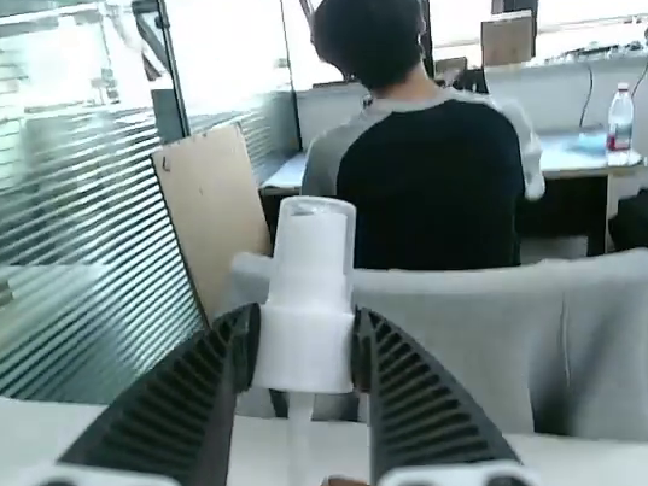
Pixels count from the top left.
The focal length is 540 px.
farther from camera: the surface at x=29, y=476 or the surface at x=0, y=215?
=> The surface at x=0, y=215, I'd say.
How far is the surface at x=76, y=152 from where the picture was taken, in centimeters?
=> 113.2 centimeters.
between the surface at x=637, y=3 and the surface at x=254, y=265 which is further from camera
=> Probably the surface at x=637, y=3.
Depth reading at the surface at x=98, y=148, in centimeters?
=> 118.8 centimeters.
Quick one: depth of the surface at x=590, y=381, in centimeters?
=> Somewhere near 59.6 centimeters.
